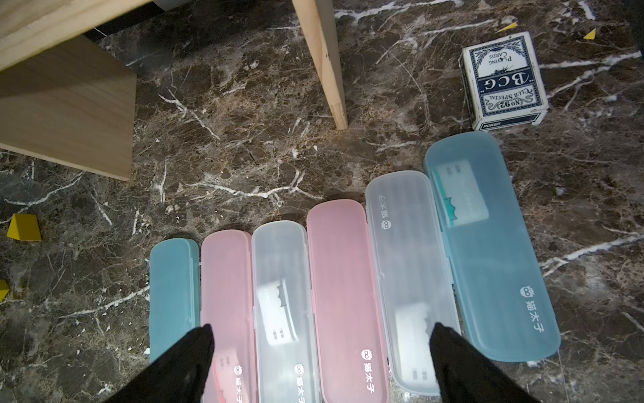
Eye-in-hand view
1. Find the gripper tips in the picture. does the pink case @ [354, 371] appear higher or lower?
lower
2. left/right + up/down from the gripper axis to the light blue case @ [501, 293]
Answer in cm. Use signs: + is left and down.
[-17.9, 8.1]
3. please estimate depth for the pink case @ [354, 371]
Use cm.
24.4
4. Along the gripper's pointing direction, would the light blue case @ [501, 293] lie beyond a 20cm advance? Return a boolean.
false
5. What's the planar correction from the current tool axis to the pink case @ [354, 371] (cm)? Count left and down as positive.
[-3.7, 16.9]
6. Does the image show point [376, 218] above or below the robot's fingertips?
above
